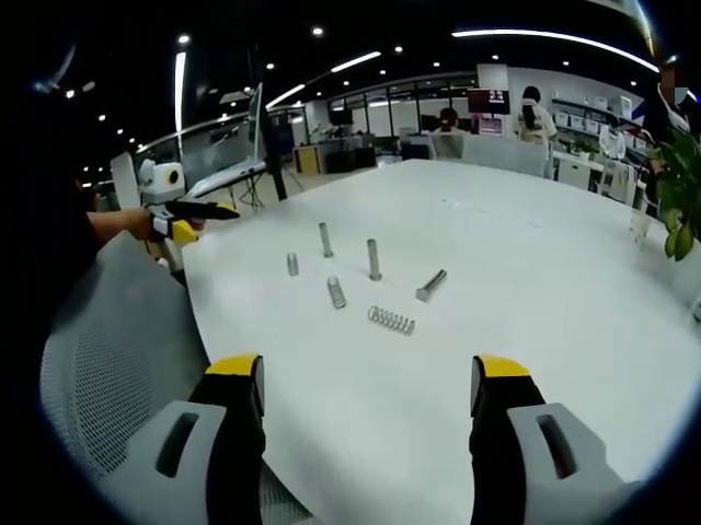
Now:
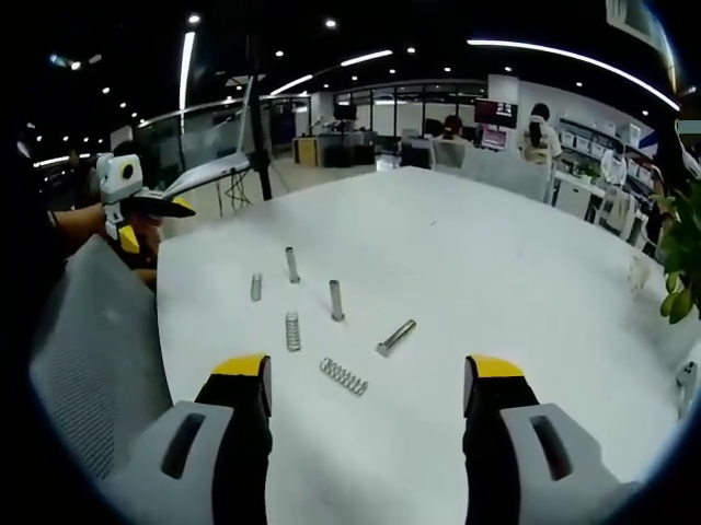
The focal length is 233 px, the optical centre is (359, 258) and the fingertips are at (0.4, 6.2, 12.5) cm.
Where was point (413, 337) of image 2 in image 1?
[447, 284]
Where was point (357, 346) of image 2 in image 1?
[398, 296]
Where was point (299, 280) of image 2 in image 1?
[332, 255]
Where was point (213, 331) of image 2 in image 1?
[255, 305]
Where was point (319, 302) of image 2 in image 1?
[355, 268]
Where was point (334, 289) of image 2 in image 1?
[371, 248]
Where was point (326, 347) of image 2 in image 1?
[370, 300]
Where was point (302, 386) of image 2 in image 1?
[354, 334]
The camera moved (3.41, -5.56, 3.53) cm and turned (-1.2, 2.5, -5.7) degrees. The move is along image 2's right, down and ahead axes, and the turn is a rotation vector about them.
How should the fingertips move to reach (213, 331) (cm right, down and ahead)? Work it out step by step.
Same point in image 1: (255, 305)
Lens distortion: too large to triangulate
Depth by eye ~ 26.2 cm
Right of the camera ~ -20.1 cm
Down from the camera ~ 10.1 cm
Offset = (right, down, depth) - fingertips = (-20.1, 10.1, 26.2) - (0.4, 6.2, 12.5) = (-20.5, 3.9, 13.7) cm
Between the fingers? no
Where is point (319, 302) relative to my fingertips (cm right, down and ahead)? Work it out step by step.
Same point in image 1: (355, 268)
Lens distortion: small
Without the rotation = (355, 268) rotated by (1.2, -2.5, 5.7) degrees = (344, 262)
Disparity in y = 262 - 302 = -40 px
Pixels from centre = 262 - 258 = 4 px
Depth = (focal length * move down - pixels from centre * move ahead) / disparity = (233 * (-5.56) - 4 * 3.53) / (-40) = (-1295.48 - 14.12) / (-40) = -1309.6 / (-40) = 32.7 cm
Right of the camera ~ -5.8 cm
Down from the camera ~ 6.3 cm
Offset = (right, down, depth) - fingertips = (-5.8, 6.3, 32.7) - (0.4, 6.2, 12.5) = (-6.2, 0.1, 20.2) cm
Between the fingers? no
